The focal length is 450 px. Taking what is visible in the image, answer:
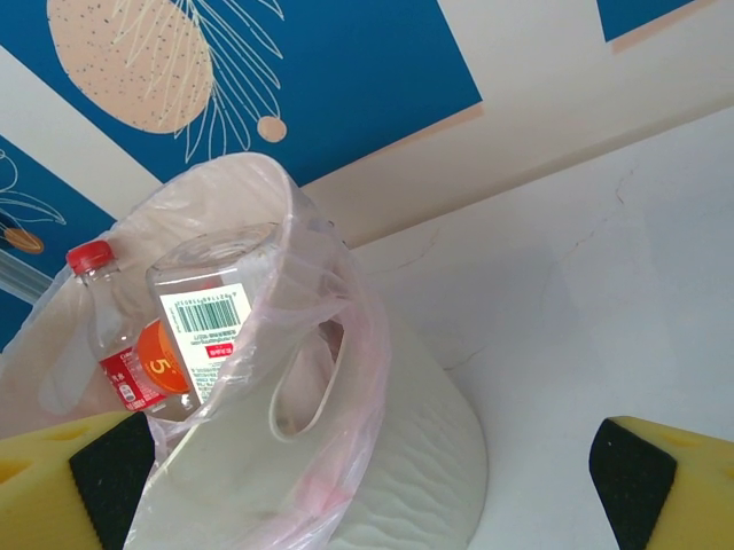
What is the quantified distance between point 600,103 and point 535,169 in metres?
0.099

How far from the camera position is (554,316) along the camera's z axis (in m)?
0.436

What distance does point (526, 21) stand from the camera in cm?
42.3

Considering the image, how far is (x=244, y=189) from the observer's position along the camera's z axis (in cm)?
31.2

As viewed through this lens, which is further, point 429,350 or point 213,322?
point 429,350

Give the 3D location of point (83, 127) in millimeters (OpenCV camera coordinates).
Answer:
(-348, -182, 552)

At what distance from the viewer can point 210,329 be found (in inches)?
7.39

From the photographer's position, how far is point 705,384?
0.337 meters

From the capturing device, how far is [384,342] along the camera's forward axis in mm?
232

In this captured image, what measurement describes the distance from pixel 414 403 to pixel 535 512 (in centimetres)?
15.7

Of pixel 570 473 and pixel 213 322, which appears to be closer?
pixel 213 322

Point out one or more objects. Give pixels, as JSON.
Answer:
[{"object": "thin clear liner", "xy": [332, 332]}]

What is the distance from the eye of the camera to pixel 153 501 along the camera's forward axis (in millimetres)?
156

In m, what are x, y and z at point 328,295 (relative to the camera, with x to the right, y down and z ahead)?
(-0.016, 0.009, 0.206)

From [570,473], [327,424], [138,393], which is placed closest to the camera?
[327,424]

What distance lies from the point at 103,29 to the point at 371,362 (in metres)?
0.463

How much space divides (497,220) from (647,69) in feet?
0.696

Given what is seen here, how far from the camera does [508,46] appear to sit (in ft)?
1.448
